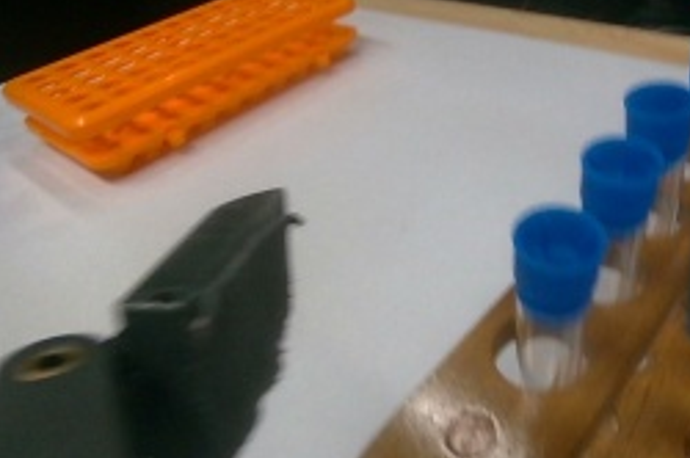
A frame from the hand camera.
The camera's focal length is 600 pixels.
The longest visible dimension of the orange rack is 0.232 m.
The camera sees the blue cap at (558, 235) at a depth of 0.103 m.
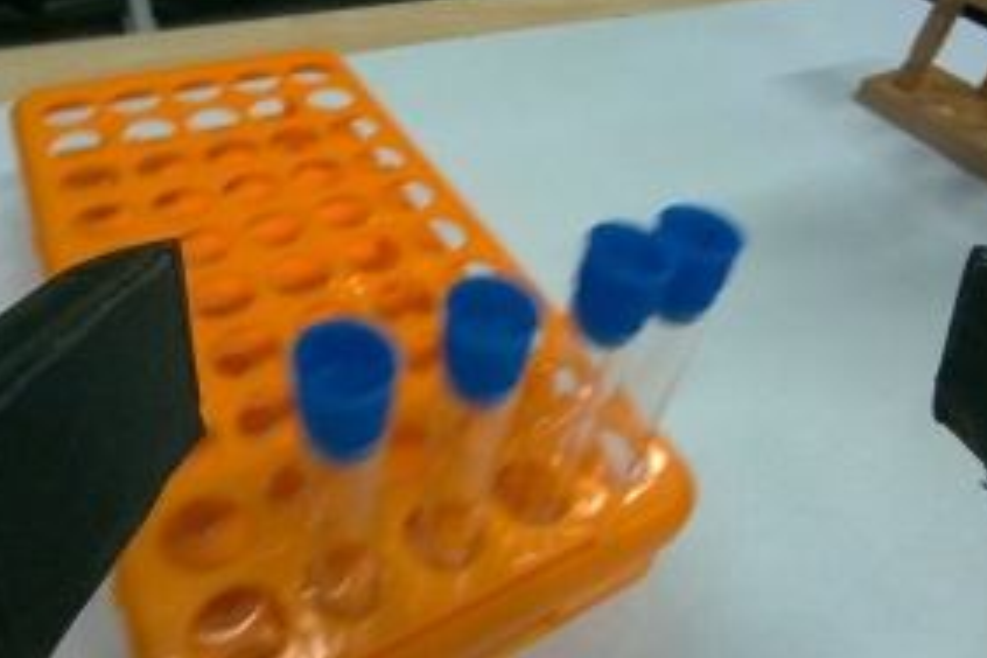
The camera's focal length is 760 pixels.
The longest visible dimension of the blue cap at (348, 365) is 0.020 m.
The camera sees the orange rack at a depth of 0.264 m.
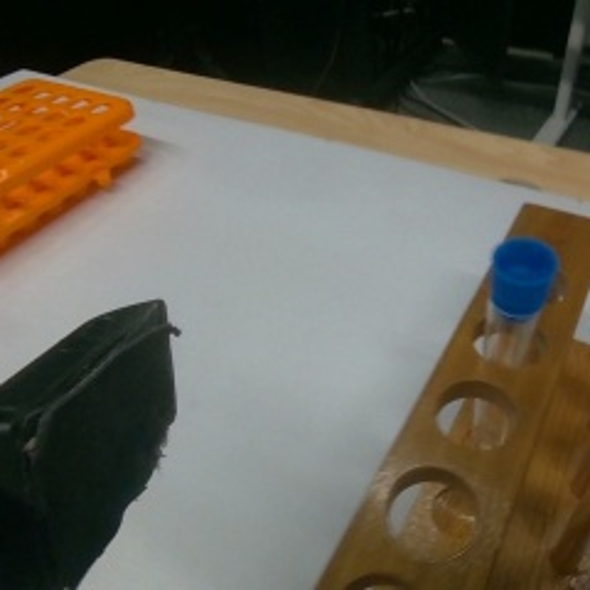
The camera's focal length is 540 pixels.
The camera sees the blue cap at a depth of 0.137 m.
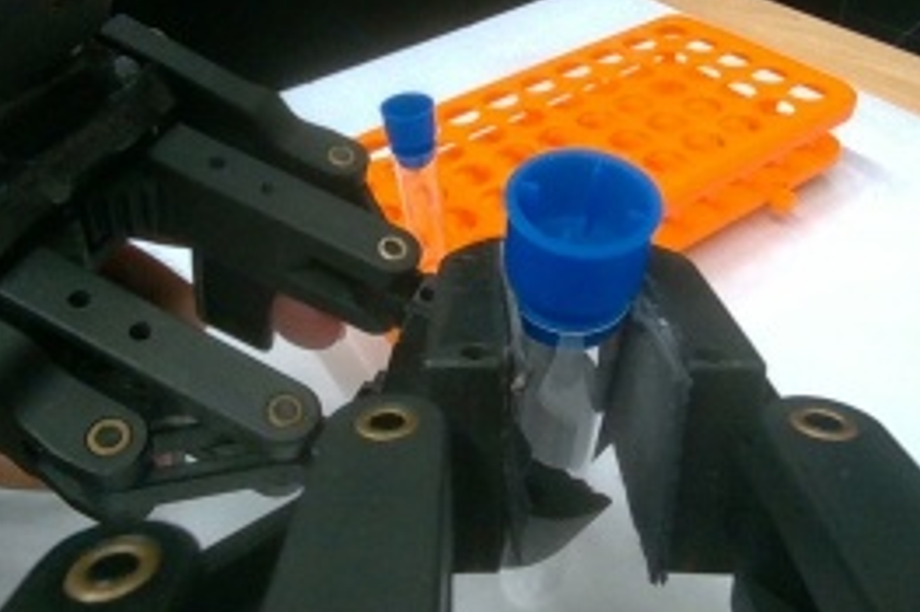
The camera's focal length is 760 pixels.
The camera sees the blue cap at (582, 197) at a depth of 0.084 m.
